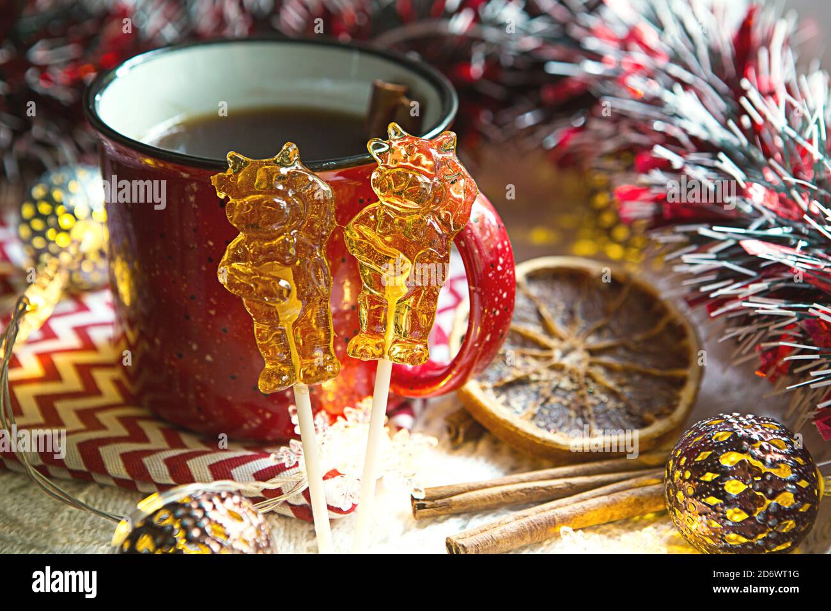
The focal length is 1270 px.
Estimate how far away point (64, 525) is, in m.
0.279
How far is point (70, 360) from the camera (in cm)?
32.4
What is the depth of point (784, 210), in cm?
29.5
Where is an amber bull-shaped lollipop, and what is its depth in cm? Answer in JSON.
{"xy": [404, 266], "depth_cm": 24.5}
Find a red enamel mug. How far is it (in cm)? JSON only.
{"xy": [198, 232], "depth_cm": 27.1}
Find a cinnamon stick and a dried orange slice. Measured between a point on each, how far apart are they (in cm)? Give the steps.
Cinnamon stick: pixel (555, 473), depth ~ 29.4 cm
Dried orange slice: pixel (587, 365), depth ~ 31.8 cm
Gap in the image plane ~ 2.6 cm
Depth gap = 31.8 - 29.4 = 2.4 cm
Total distance = sqrt(gap in the image plane**2 + depth gap**2) = sqrt(2.6**2 + 2.4**2) = 3.5 cm
